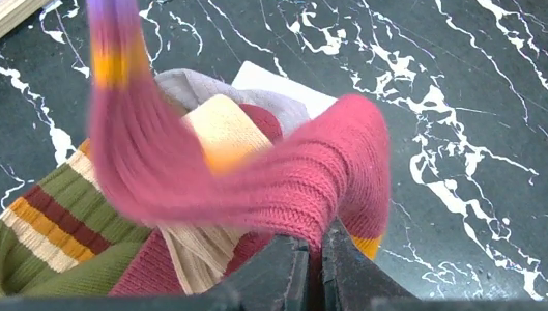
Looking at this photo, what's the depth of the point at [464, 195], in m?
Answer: Roughly 0.287 metres from the viewpoint.
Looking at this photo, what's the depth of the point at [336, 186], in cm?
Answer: Close to 14.1 centimetres.
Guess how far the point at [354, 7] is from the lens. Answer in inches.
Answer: Looks like 13.2 inches.
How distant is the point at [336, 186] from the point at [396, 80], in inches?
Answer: I get 7.8 inches.
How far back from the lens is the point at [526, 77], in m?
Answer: The camera is 0.317 metres from the point at [526, 77].
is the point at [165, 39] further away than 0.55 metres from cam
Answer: No.
